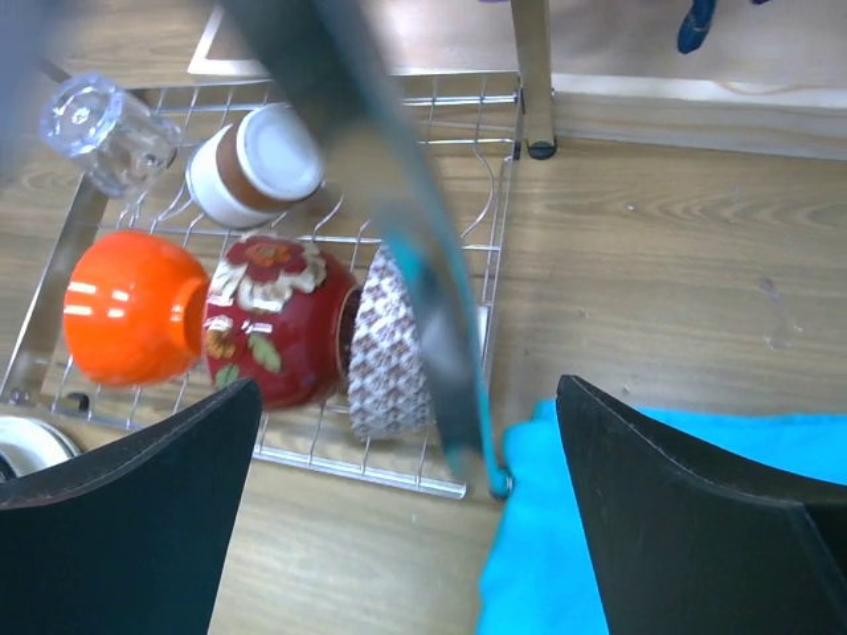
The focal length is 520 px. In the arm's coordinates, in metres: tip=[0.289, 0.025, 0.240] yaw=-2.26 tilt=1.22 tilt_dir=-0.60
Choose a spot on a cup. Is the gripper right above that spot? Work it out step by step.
Cup: at (260, 166)
Where the gripper would land: (434, 408)
Error right in the picture ≈ -0.136 m
Error up in the picture ≈ 0.181 m
Picture right, in the arm's axes = (cos(yaw), sin(yaw)) = (cos(-2.26), sin(-2.26)) = (-0.636, -0.772)
Picture up, in the arm's axes = (-sin(yaw), cos(yaw)) = (0.772, -0.636)
Move = error right × picture right + error up × picture up = -0.136 × (-0.636, -0.772) + 0.181 × (0.772, -0.636) = (0.226, -0.010) m
Target = tip + move = (0.289, 0.025) + (0.226, -0.010) = (0.515, 0.015) m
Length of the move = √(0.226² + (-0.010)²) = 0.226 m
Lined up (within 0.02 m)? 0.226 ≥ 0.02, so no
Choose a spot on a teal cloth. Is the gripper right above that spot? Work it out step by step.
Teal cloth: at (536, 585)
Where the gripper would land: (434, 408)
Error right in the picture ≈ 0.022 m
Error up in the picture ≈ -0.075 m
Picture right, in the arm's axes = (cos(yaw), sin(yaw)) = (cos(-2.26), sin(-2.26)) = (-0.636, -0.772)
Picture up, in the arm's axes = (-sin(yaw), cos(yaw)) = (0.772, -0.636)
Move = error right × picture right + error up × picture up = 0.022 × (-0.636, -0.772) + (-0.075) × (0.772, -0.636) = (-0.072, 0.031) m
Target = tip + move = (0.289, 0.025) + (-0.072, 0.031) = (0.217, 0.056) m
Length of the move = √((-0.072)² + 0.031²) = 0.078 m
Lined up (within 0.02 m)? 0.078 ≥ 0.02, so no
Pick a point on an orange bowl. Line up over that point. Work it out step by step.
Orange bowl: at (136, 290)
Where the gripper would land: (434, 408)
Error right in the picture ≈ -0.202 m
Error up in the picture ≈ 0.093 m
Picture right, in the arm's axes = (cos(yaw), sin(yaw)) = (cos(-2.26), sin(-2.26)) = (-0.636, -0.772)
Picture up, in the arm's axes = (-sin(yaw), cos(yaw)) = (0.772, -0.636)
Move = error right × picture right + error up × picture up = -0.202 × (-0.636, -0.772) + 0.093 × (0.772, -0.636) = (0.200, 0.097) m
Target = tip + move = (0.289, 0.025) + (0.200, 0.097) = (0.489, 0.122) m
Length of the move = √(0.200² + 0.097²) = 0.222 m
Lined up before moving (within 0.02 m)? 0.222 ≥ 0.02, so no
